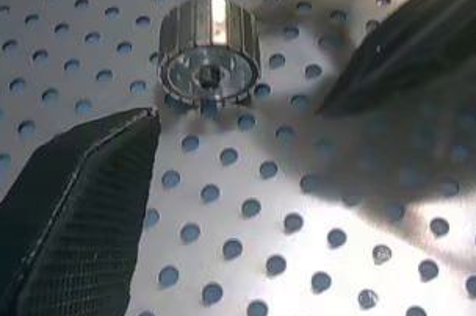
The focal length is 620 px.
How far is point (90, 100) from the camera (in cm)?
22.3
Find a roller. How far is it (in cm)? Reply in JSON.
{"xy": [209, 53], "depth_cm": 20.7}
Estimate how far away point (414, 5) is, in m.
0.186
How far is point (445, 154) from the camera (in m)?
0.209
